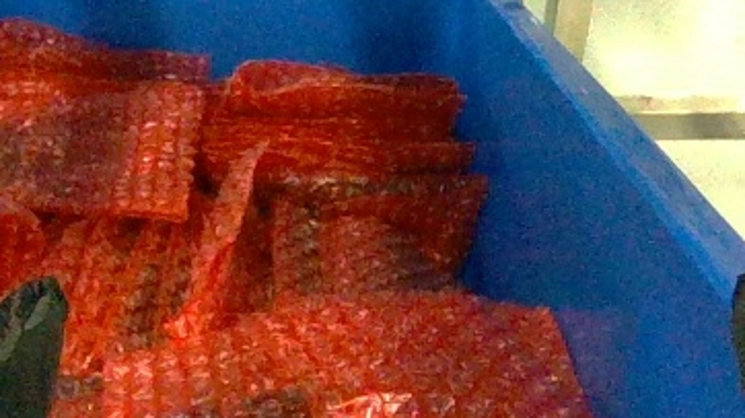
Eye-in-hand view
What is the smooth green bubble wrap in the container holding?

The bubble wrap is red, not green.

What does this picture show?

Several red bubble-wrap bags are piled inside a blue bin, with dark gripper parts at the edges of the view.

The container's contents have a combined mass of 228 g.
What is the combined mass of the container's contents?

The contents have a combined mass of 228 g.

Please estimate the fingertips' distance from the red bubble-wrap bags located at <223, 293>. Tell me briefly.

It's 23.8 centimeters.

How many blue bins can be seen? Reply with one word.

One

